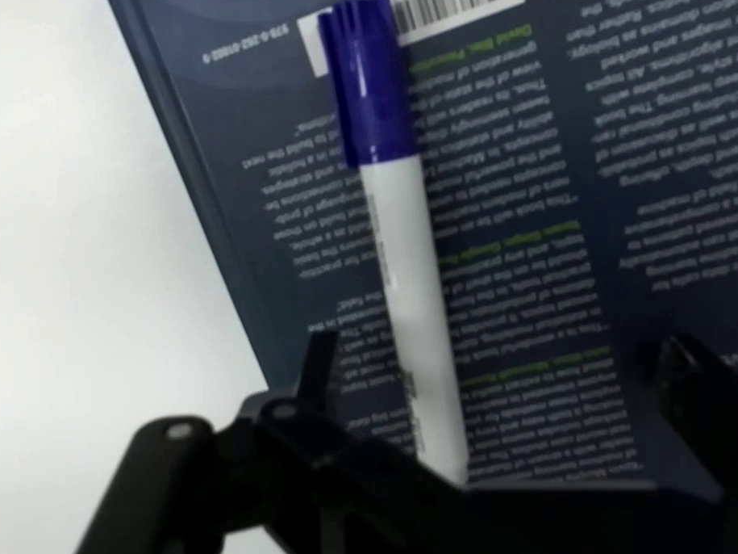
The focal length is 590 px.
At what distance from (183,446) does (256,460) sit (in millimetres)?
15

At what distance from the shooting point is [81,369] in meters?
0.244

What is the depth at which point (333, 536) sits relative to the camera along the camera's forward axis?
0.319ft

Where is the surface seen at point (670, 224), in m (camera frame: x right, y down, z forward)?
(0.078, -0.014, 0.151)

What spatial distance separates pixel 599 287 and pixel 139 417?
0.189 metres

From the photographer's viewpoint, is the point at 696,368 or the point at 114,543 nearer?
the point at 114,543

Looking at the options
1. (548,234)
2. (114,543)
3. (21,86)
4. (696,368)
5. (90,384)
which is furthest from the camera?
(90,384)

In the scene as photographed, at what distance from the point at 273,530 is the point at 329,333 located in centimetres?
5.2

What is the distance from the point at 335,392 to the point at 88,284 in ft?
0.445

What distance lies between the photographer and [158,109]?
0.540 ft

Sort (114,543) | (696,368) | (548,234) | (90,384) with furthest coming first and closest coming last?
(90,384)
(548,234)
(696,368)
(114,543)

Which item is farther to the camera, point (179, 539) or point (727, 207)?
point (727, 207)

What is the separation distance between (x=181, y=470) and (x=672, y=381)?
0.391 feet

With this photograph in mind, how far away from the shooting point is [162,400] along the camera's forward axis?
0.243 m

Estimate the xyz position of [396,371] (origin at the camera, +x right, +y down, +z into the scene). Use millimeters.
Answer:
(8, 28, 175)

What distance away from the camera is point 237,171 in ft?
0.540

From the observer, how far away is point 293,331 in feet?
0.579

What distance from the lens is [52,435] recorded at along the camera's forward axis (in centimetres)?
25.6

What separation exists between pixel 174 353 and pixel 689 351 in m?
0.182

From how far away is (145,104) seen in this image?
208 millimetres

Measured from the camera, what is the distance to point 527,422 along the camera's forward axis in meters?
0.173

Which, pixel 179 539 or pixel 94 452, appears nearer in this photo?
pixel 179 539

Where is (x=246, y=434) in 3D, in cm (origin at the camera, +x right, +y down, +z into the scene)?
(-2.4, 3.1, 11.6)
